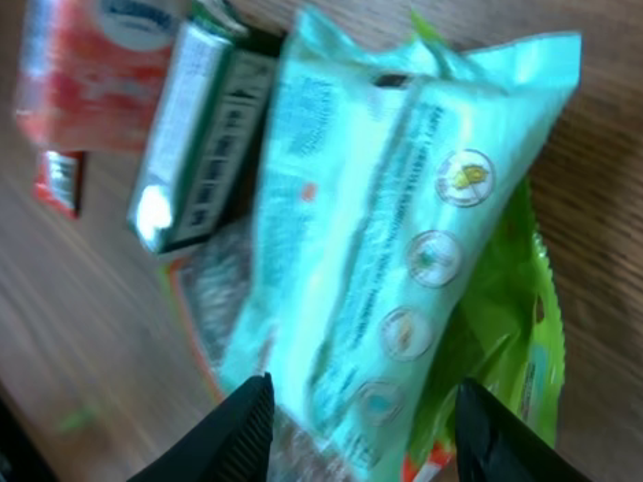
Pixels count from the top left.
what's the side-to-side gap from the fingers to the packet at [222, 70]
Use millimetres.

48 millimetres to the left.

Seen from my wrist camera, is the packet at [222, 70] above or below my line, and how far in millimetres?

59 millimetres up.

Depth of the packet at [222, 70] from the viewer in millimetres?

149 millimetres.

